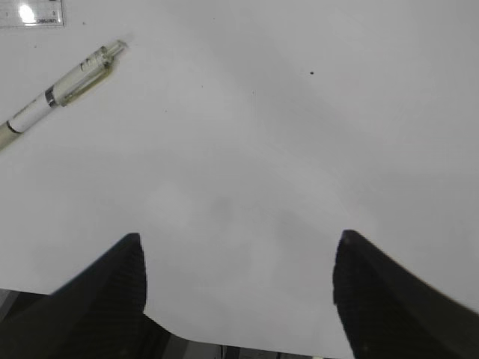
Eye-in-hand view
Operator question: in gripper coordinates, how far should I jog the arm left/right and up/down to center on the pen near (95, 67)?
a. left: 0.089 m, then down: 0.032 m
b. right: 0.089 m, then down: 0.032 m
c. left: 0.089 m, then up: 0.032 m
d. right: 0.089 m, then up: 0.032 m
c
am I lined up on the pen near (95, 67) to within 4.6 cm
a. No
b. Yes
a
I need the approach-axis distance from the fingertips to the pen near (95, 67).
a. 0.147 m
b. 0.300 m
a
